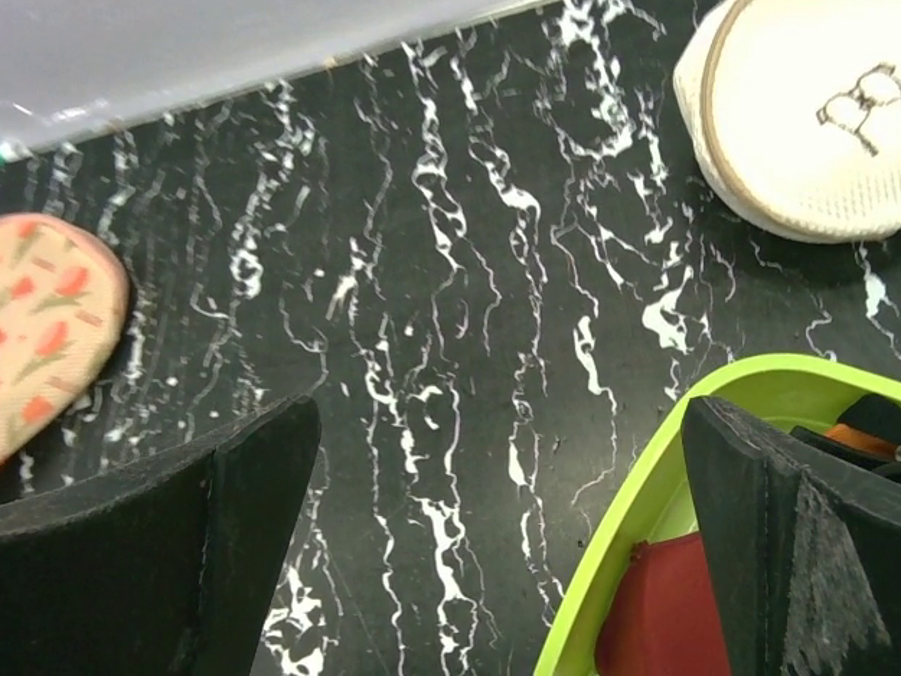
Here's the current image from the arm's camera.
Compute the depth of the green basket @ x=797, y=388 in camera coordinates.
about 30.5 cm
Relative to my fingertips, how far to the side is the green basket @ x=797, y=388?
14.0 cm right
